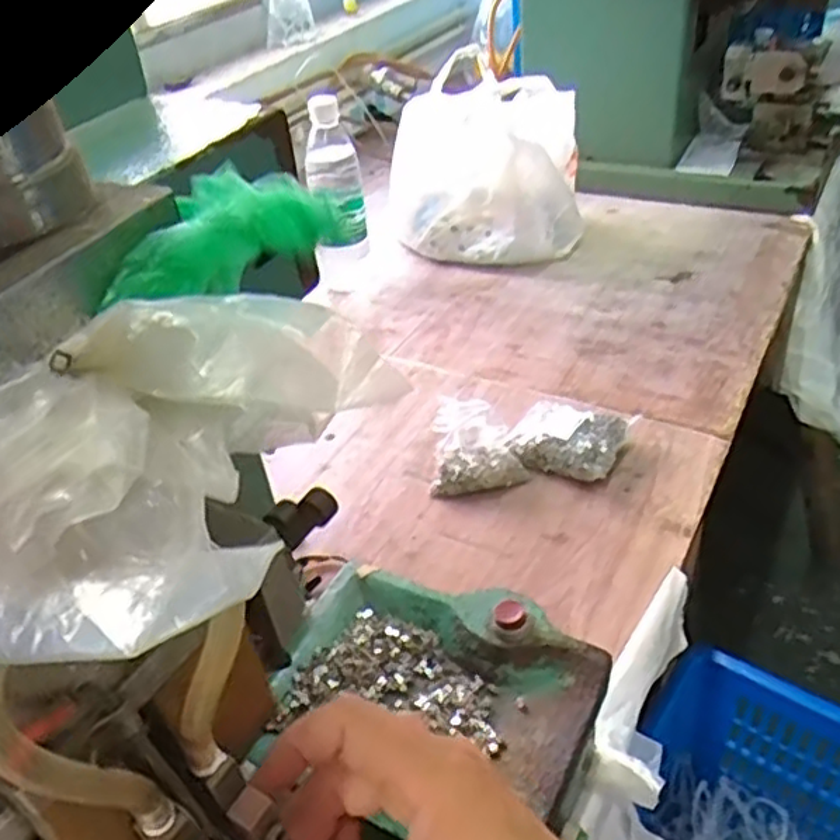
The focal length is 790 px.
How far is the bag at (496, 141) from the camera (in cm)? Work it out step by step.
Endpoints: (474, 44), (474, 265)
Actual span ≈ 26.5 cm
Apparent span = 265 − 44 = 221 px
Depth = focal length × actual span ÷ apparent span = 790 × 26.5 ÷ 221 = 94.7 cm
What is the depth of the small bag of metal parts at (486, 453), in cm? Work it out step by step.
Endpoints: (475, 399), (475, 494)
Actual span ≈ 8.1 cm
Apparent span = 494 − 399 = 95 px
Depth = focal length × actual span ÷ apparent span = 790 × 8.1 ÷ 95 = 67.4 cm
